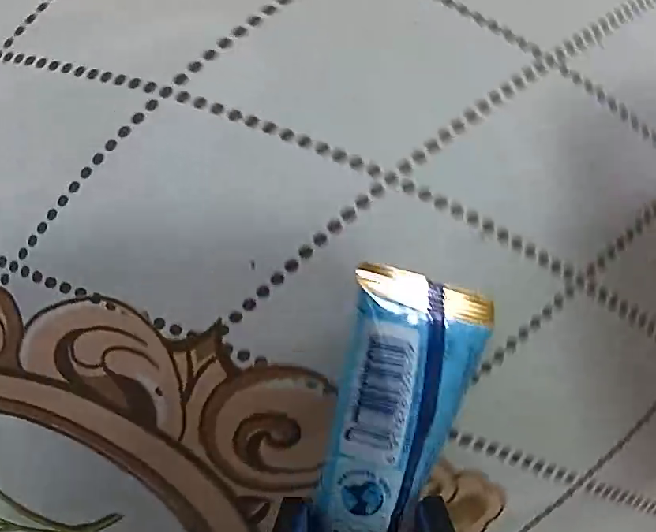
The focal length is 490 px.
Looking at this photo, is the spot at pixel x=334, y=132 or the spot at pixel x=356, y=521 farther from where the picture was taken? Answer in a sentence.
It would be the spot at pixel x=334, y=132.
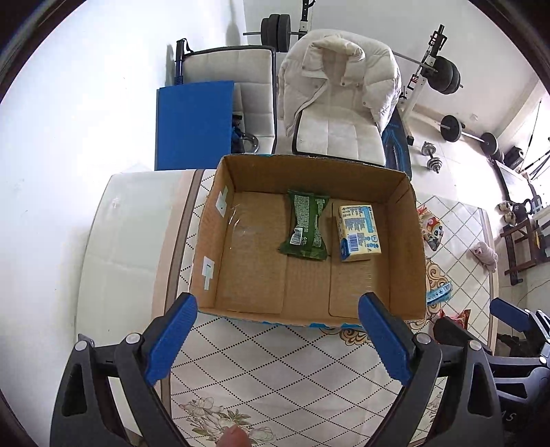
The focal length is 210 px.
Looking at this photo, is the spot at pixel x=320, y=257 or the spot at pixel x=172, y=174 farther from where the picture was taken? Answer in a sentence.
It would be the spot at pixel x=172, y=174.
